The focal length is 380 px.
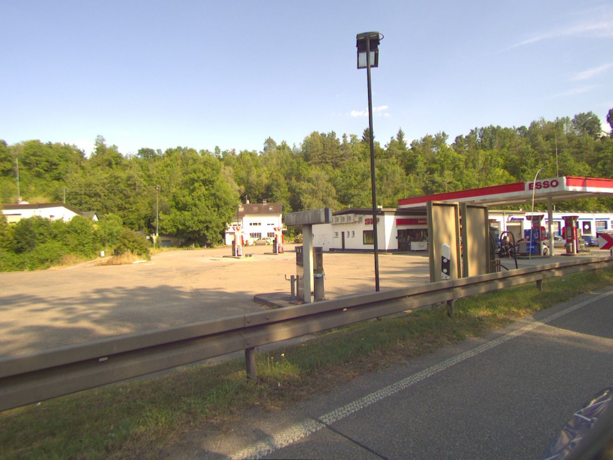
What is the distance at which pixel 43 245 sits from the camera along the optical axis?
38971 mm

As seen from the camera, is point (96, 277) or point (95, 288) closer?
point (95, 288)

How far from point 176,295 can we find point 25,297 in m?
5.41

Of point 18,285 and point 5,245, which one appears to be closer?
point 18,285

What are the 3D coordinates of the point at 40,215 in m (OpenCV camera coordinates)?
(-30.05, -1.58, 40.95)

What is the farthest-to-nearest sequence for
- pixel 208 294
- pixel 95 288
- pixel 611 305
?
1. pixel 95 288
2. pixel 208 294
3. pixel 611 305

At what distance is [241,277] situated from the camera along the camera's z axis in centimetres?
1807

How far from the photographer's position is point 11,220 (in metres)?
46.8

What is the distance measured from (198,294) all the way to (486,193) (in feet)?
85.6

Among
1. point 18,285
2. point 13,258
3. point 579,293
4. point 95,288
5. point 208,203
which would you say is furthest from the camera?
point 208,203

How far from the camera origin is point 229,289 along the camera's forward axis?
1428 cm

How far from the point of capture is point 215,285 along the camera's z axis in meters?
15.4

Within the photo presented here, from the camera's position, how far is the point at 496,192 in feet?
100.0

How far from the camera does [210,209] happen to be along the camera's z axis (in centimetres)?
6842

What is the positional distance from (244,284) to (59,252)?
32.4m

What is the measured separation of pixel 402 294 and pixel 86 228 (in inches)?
1627

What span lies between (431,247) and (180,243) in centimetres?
6811

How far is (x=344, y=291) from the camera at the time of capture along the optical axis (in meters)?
12.8

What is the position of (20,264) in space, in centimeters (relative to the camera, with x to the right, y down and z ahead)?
(-2874, 336, 3638)

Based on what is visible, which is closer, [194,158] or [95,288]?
[95,288]

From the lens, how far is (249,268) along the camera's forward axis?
77.3ft

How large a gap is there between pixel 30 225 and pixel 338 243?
33.8 meters

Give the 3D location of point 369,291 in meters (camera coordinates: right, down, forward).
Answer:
(2.08, 1.96, 12.84)
